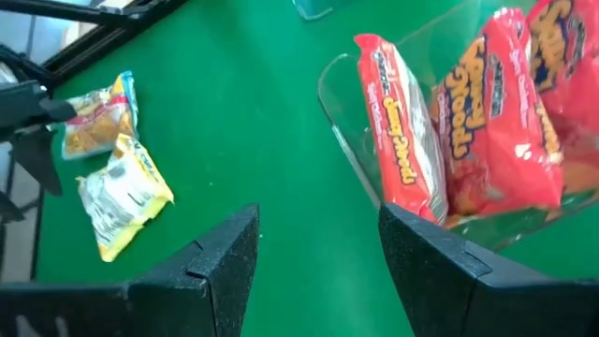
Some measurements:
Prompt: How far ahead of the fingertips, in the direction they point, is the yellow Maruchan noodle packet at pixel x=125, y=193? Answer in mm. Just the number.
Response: 240

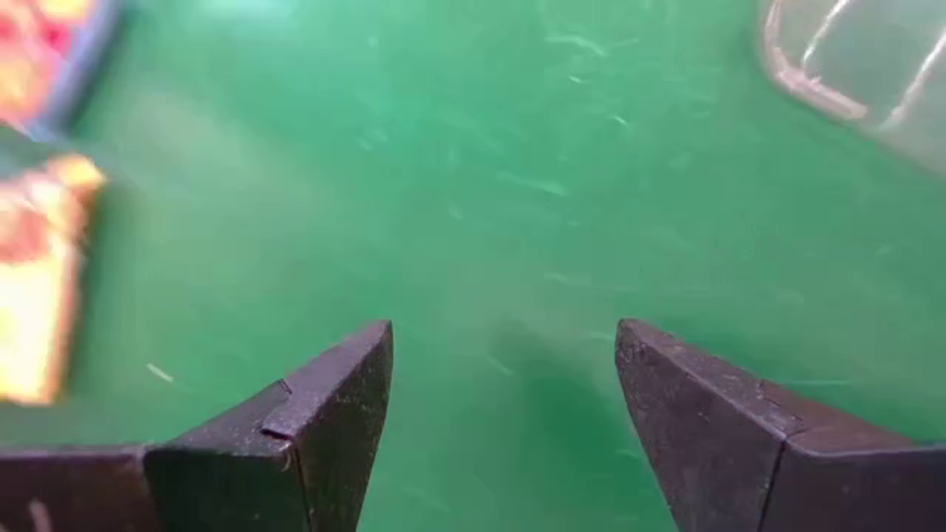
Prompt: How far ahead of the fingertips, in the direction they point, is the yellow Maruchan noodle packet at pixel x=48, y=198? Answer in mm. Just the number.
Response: 145

